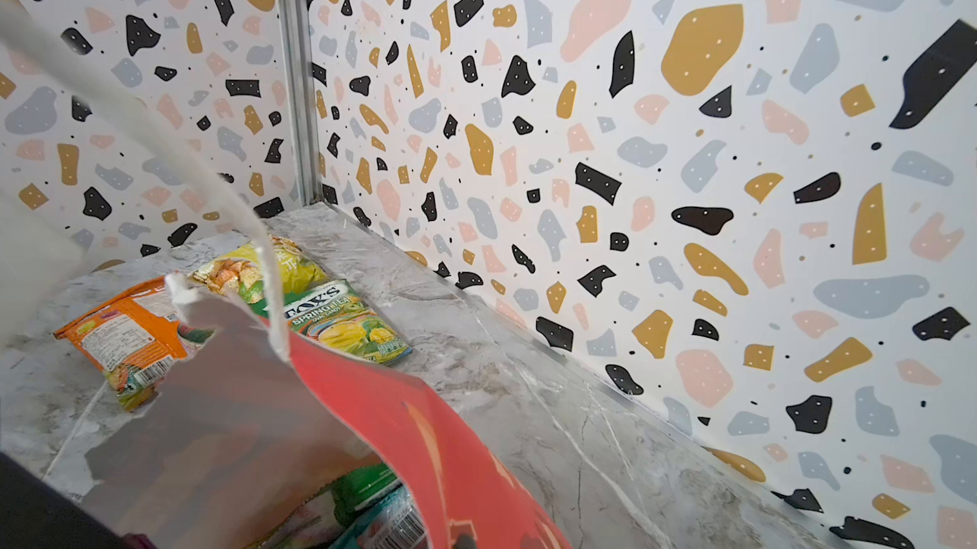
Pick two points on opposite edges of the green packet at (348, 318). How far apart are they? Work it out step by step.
Real size ≈ 15.4 cm
Endpoints: (292, 293), (409, 346)
Size in pixels = √((409 − 292)² + (346 − 293)²) = 128 px
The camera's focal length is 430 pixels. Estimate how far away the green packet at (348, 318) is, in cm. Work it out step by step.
Distance = focal length × real size / size in pixels = 430 × 15.4 / 128 = 51.7 cm
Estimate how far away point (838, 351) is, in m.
0.373
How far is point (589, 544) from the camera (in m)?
0.369
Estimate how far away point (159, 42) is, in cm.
57.2
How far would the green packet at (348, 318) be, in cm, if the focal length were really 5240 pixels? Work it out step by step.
Distance = focal length × real size / size in pixels = 5240 × 15.4 / 128 = 630.4 cm
